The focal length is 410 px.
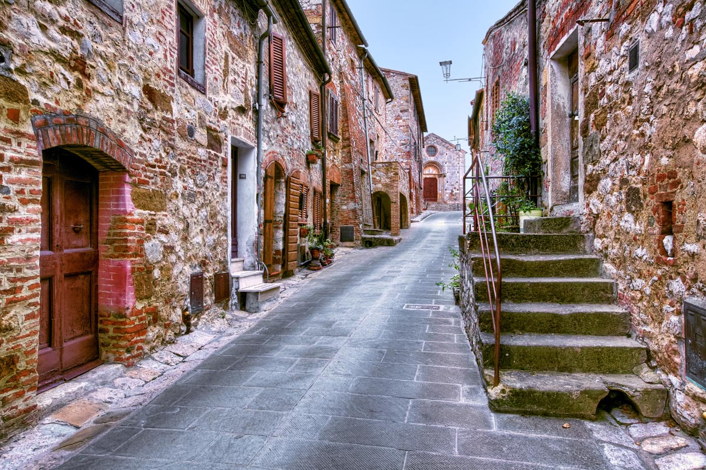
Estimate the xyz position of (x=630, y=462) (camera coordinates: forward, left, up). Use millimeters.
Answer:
(2451, -1644, -1348)

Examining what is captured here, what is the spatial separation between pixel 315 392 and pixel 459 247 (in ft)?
9.09

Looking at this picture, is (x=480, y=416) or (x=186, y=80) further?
(x=186, y=80)

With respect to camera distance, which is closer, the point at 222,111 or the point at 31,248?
the point at 31,248

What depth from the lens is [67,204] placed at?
3.69 m

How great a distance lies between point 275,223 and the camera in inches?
324

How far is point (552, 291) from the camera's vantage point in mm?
3936

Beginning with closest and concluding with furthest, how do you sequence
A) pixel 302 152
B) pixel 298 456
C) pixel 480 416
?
pixel 298 456
pixel 480 416
pixel 302 152

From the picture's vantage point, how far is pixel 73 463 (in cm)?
255

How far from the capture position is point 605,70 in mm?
3871

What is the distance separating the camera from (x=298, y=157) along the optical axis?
9.55 meters

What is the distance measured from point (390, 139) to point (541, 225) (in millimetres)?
19602

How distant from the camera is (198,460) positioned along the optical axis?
2535 mm

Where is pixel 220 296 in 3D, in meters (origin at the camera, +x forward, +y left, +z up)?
(5.79, 1.86, -0.87)

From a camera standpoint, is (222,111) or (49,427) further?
(222,111)

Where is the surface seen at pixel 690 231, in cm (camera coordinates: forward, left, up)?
(268, -219, 2)

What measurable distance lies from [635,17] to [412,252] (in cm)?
931

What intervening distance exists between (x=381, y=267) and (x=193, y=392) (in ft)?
22.0

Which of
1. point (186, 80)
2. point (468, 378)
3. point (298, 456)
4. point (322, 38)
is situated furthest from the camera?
point (322, 38)

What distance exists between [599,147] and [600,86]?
58 centimetres

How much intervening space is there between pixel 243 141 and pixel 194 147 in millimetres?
1474

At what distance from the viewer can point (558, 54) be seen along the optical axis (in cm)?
553

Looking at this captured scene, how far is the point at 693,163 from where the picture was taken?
8.64ft
